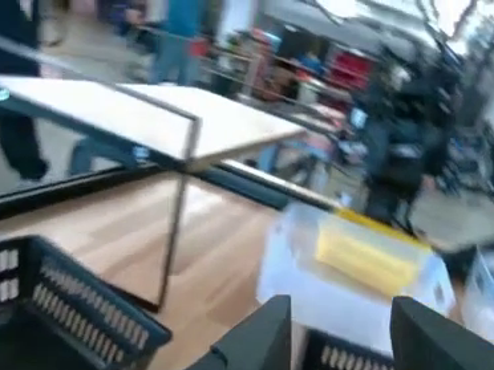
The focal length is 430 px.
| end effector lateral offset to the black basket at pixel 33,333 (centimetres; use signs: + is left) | 21.5 |
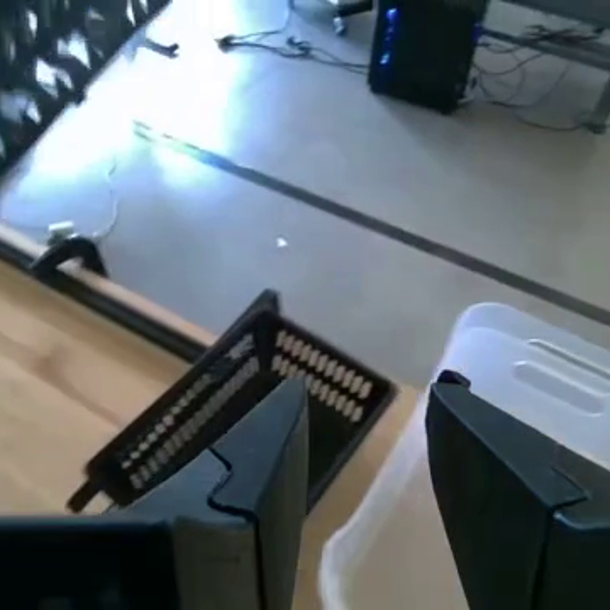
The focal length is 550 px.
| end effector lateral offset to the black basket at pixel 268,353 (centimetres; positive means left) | 4.8 |
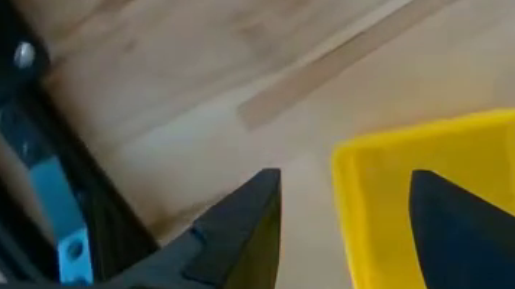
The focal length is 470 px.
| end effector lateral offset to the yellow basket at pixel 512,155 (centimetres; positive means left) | -10.4 |
